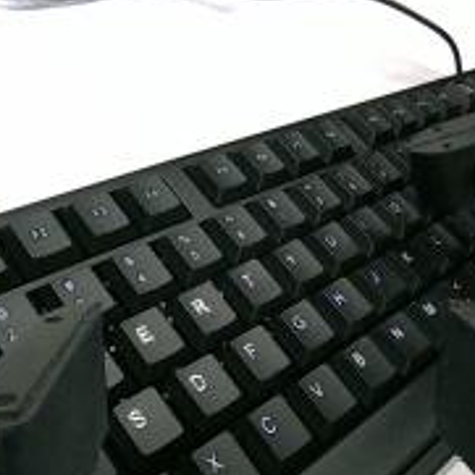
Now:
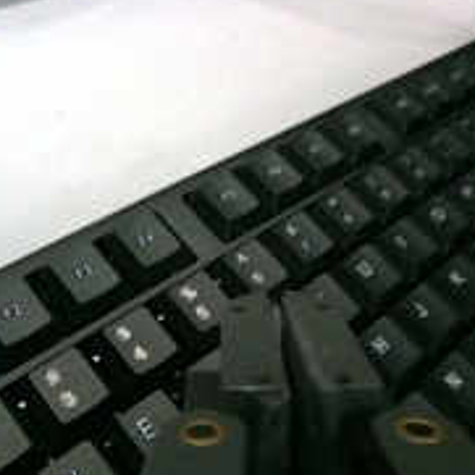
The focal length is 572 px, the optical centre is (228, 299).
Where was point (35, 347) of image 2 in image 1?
[57, 263]
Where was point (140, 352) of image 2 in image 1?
[141, 278]
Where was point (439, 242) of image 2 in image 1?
[395, 228]
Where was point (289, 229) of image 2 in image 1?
[270, 202]
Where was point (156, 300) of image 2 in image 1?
[157, 241]
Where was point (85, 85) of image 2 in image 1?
[104, 79]
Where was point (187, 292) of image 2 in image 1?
[183, 238]
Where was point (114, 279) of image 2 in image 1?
[124, 221]
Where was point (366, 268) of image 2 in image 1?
[331, 240]
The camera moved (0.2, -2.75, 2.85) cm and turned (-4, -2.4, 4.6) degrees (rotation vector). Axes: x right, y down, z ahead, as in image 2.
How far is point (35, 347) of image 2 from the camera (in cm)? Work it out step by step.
Same point in image 1: (57, 263)
Lens distortion: small
Corrected for the turn = (57, 263) rotated by (4, 2.4, -4.6) degrees = (78, 236)
Shift in y = 236 - 347 = -111 px
Pixels from centre = 236 - 299 = -63 px
Depth = (focal length * move down - pixels from centre * move ahead) / shift = (572 * (-2.75) - (-63) * 2.85) / (-111) = (-1573 - (-179.55)) / (-111) = -1393.45 / (-111) = 12.6 cm
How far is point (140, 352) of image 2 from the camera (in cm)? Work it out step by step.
Same point in image 1: (141, 278)
Lens distortion: small
Corrected for the turn = (141, 278) rotated by (4, 2.4, -4.6) degrees = (162, 244)
Shift in y = 244 - 352 = -108 px
Pixels from centre = 244 - 299 = -55 px
Depth = (focal length * move down - pixels from centre * move ahead) / shift = (572 * (-2.75) - (-55) * 2.85) / (-108) = (-1573 - (-156.75)) / (-108) = -1416.25 / (-108) = 13.1 cm
